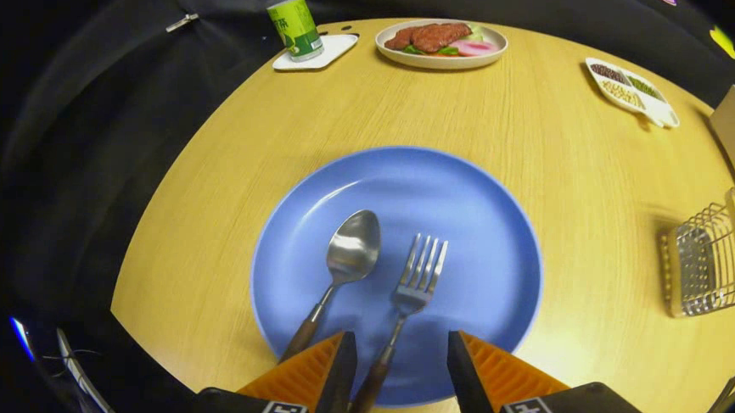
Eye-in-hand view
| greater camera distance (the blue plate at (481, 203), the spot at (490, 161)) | the spot at (490, 161) |
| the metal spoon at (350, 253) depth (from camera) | 21 cm |
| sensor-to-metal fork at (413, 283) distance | 19 cm |
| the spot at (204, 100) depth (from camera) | 68 cm |
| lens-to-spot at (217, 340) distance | 21 cm |
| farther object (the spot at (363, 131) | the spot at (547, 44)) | the spot at (547, 44) |
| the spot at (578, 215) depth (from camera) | 19 cm |
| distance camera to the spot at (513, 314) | 15 cm |
